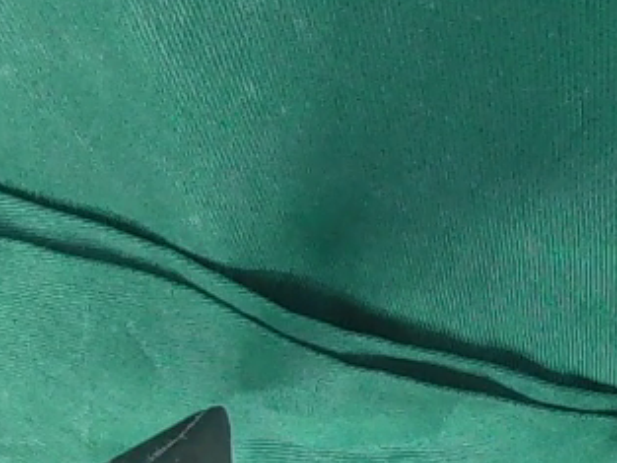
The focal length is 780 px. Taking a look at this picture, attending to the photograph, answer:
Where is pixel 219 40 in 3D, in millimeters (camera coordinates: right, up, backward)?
(-11, 25, -109)

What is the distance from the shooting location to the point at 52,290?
0.478ft

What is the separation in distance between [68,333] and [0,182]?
1.17 inches

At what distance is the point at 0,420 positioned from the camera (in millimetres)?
165

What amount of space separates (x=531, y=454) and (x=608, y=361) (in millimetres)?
28

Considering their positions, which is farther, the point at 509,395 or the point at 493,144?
the point at 509,395

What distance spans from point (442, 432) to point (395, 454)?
13 mm

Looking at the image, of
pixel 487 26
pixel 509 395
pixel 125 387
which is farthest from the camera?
pixel 125 387

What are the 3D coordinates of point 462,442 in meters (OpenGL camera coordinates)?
(0.030, -0.041, -0.147)

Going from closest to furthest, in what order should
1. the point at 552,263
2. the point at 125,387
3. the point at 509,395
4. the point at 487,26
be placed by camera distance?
the point at 487,26, the point at 552,263, the point at 509,395, the point at 125,387

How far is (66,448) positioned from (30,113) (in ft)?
0.248

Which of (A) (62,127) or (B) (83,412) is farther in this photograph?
(B) (83,412)

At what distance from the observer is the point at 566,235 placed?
0.113 meters

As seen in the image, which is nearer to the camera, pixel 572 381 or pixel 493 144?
pixel 493 144

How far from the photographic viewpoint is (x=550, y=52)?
9.6cm

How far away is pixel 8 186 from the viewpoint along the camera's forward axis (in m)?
0.140

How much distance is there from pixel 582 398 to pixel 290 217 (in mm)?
61

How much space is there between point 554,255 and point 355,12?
0.046 metres

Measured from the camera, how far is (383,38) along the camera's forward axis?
0.102m

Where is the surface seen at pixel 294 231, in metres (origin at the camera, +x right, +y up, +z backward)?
(-0.002, 0.000, -0.128)

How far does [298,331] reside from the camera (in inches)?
5.46

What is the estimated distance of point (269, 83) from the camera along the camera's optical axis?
0.111 meters

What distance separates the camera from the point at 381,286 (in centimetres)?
13.1
